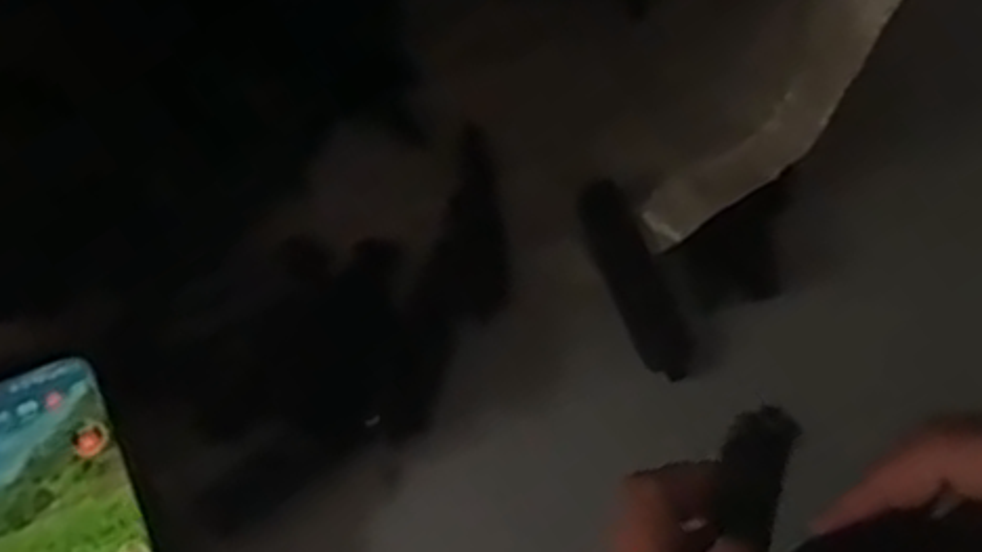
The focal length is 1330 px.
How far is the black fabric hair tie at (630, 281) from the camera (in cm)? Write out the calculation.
Opposite edges: (589, 183), (683, 379)
Physical size ≈ 7.8 cm
Size in pixels = sqrt((683 - 589)^2 + (379 - 183)^2) = 217 px
Distance from the camera = focal length * physical size / size in pixels = 1330 * 7.8 / 217 = 47.8 cm
